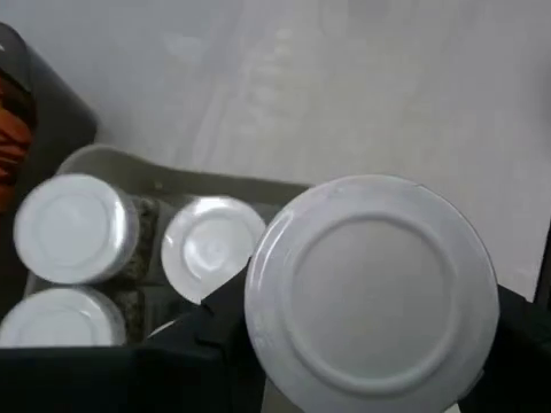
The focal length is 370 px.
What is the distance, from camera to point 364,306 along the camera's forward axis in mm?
62

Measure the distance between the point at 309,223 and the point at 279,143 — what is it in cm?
21.7

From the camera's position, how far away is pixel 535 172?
0.258 meters

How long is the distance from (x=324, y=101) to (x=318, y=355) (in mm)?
244

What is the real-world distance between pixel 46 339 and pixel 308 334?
13.5 centimetres

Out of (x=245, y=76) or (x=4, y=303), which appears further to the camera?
(x=245, y=76)

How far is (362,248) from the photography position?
6.4cm

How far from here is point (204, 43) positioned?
11.59 inches

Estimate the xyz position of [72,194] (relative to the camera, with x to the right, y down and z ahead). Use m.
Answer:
(-0.082, -0.005, 0.160)

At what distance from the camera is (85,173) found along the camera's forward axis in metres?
0.203

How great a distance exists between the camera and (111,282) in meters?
0.171

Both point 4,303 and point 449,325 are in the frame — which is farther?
point 4,303

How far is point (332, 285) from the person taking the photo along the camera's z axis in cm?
6.3

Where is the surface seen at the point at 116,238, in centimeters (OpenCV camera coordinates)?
(-6.3, 1.3, 15.7)

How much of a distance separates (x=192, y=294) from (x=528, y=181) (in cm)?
25.1

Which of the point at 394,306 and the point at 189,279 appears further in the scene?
the point at 189,279

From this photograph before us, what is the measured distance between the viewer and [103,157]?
20.2cm
